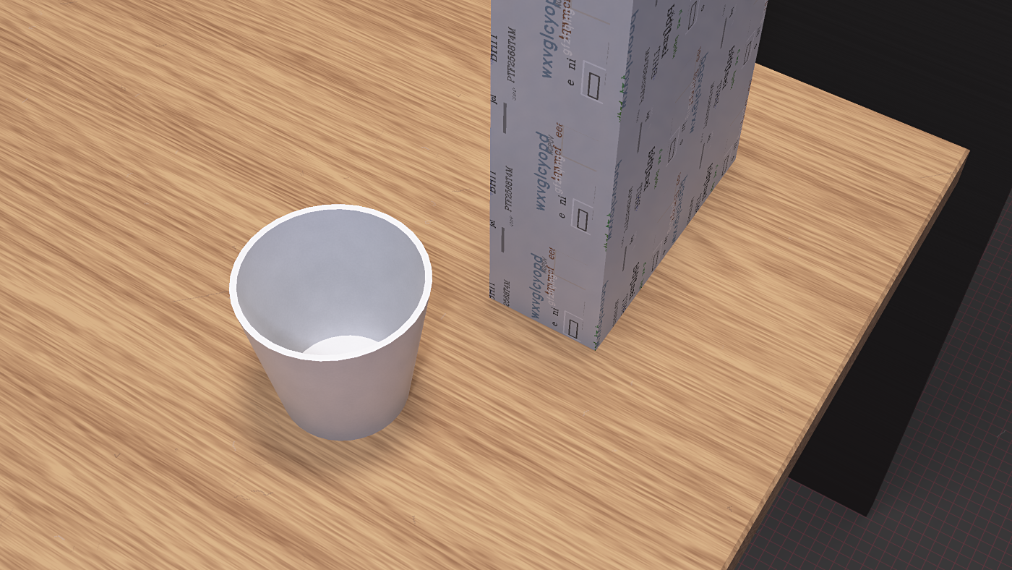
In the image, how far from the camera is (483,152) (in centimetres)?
75.5

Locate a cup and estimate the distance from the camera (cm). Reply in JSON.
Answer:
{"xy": [335, 309], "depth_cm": 65.7}

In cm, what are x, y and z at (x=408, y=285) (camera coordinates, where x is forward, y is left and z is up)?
(62.4, 4.5, 0.0)

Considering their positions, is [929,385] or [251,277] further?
[929,385]

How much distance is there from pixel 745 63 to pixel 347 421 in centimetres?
26.5

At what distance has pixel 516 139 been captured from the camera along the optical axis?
0.59 m

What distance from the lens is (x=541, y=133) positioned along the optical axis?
580mm

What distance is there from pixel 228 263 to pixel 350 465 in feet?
0.46

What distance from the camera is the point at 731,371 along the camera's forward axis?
0.66 m

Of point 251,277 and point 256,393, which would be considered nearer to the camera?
point 251,277

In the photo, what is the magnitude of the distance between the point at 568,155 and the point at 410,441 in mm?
156

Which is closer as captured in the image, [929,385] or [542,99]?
[542,99]

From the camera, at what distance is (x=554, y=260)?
63.7cm

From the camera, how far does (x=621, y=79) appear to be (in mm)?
532

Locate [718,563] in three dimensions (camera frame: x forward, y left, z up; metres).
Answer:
(0.599, -0.093, -0.122)

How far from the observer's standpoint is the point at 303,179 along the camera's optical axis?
74.1cm

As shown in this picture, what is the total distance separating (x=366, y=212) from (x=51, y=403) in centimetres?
17.9

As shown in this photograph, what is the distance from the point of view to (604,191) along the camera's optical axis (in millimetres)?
583
